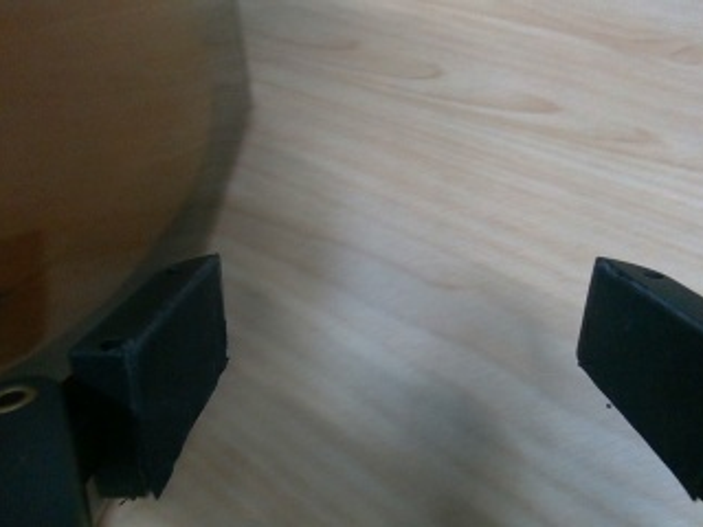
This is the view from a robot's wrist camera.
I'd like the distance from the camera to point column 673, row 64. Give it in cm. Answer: Approximately 19.7 cm.
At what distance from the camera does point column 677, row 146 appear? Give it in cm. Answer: Approximately 17.2 cm.
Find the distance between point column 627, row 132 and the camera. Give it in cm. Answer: Approximately 17.7 cm.
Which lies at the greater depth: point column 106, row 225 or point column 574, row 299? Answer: Point column 106, row 225.
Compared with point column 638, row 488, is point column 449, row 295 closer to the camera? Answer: No.
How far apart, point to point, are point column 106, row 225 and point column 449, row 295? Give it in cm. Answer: Approximately 11.8 cm.
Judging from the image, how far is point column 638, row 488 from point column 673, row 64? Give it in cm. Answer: Approximately 17.4 cm.
